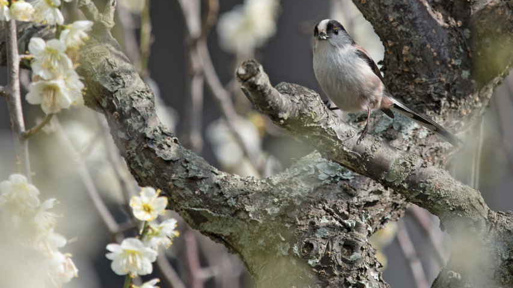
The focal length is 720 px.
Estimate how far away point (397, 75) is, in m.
0.574
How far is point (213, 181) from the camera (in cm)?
50.1
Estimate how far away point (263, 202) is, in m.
0.499
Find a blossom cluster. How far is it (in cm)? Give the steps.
Location: (148, 238)
Opposite edges: (129, 274), (159, 190)
Apparent size = √((159 − 129)² + (274 − 190)²) = 89 px
Physical size ≈ 5.5 cm
Distance = focal length × physical size / apparent size = 720 × 5.5 / 89 = 44.5 cm
